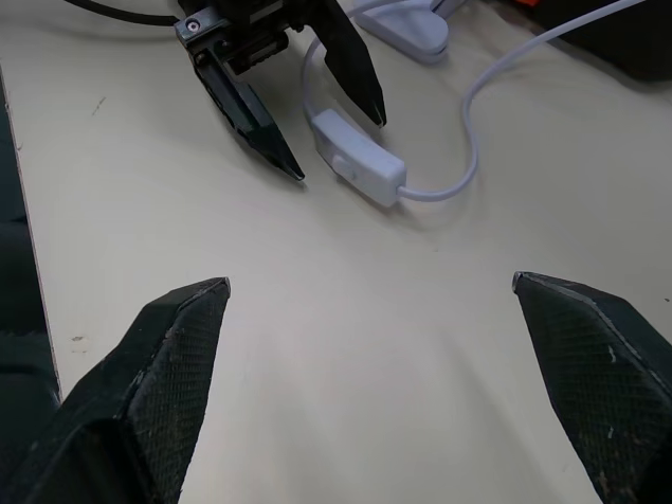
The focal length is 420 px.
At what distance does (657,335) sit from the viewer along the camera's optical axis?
6.7 centimetres

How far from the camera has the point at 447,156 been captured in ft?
0.82

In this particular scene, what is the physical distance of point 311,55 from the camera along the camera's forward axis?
0.27m

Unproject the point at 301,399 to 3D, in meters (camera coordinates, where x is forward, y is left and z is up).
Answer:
(0.168, 0.014, -0.060)

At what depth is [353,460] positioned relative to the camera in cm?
16.2

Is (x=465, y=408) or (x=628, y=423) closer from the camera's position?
(x=628, y=423)

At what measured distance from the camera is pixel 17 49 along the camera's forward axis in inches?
9.52

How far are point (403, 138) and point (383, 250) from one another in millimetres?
78

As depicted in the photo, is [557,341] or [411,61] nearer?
[557,341]

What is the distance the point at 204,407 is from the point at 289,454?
85mm

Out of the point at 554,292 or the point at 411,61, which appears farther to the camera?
the point at 411,61

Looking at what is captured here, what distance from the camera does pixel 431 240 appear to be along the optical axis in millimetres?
220

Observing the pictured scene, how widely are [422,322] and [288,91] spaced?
0.16 meters

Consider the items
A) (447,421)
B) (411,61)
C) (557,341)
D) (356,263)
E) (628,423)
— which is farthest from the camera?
(411,61)

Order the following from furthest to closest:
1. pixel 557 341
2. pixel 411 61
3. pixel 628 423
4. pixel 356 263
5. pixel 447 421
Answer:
1. pixel 411 61
2. pixel 356 263
3. pixel 447 421
4. pixel 557 341
5. pixel 628 423

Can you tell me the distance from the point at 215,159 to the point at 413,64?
15.6cm

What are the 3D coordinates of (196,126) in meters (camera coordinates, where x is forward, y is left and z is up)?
(0.229, 0.077, 0.069)

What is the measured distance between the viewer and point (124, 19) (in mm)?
256

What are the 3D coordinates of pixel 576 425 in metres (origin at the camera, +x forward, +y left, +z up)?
(0.078, -0.045, -0.032)

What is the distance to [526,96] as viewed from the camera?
0.29m

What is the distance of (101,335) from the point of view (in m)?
0.17

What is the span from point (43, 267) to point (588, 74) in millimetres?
369

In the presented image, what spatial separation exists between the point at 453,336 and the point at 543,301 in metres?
0.11
